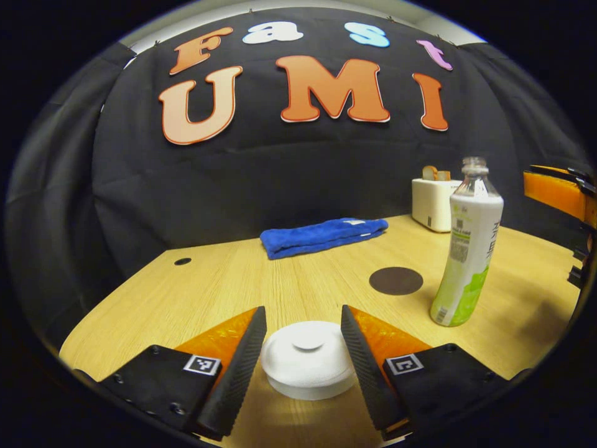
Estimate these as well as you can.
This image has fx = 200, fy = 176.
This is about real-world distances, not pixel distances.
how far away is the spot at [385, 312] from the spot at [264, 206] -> ~485 millimetres
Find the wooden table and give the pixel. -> [250, 286]
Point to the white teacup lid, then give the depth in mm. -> [308, 358], 113 millimetres
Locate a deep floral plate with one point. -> I can't tell, because I don't see any deep floral plate.
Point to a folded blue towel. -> [322, 235]
